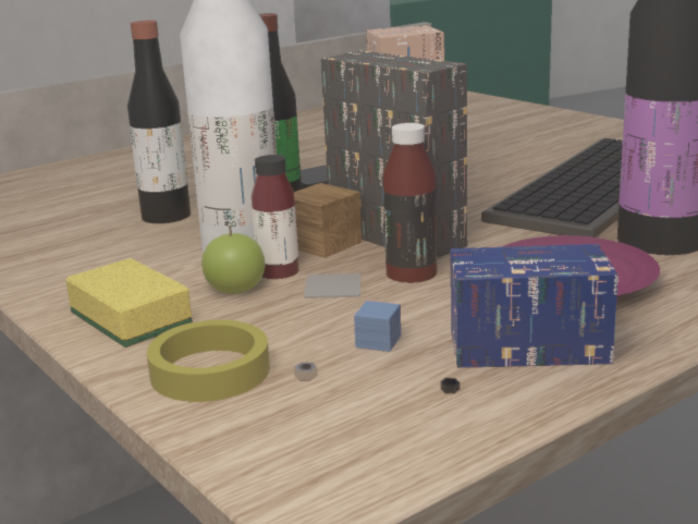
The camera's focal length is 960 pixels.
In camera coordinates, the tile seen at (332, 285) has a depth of 926 millimeters.
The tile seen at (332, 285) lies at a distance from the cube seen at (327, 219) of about 93 millimeters.
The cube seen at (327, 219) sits 990 millimeters from the camera.
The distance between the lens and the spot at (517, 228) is 1061 millimeters.
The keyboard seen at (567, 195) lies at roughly 1112 millimeters from the camera.
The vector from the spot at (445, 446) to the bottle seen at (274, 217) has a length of 347 millimeters.
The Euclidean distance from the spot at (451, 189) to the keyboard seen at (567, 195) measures 203 millimeters.
